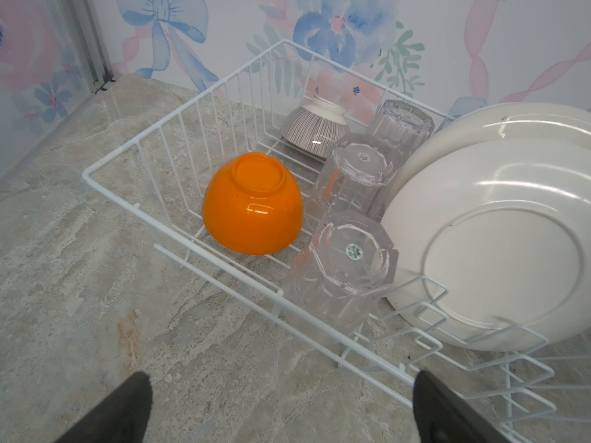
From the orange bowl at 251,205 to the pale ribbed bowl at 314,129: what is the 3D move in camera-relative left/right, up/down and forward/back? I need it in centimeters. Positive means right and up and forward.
[7.3, 10.3, 9.6]
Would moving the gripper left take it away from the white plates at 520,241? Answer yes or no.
yes
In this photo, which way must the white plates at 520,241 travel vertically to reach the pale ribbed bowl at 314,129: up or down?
up
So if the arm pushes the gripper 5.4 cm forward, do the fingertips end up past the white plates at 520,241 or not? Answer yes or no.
no
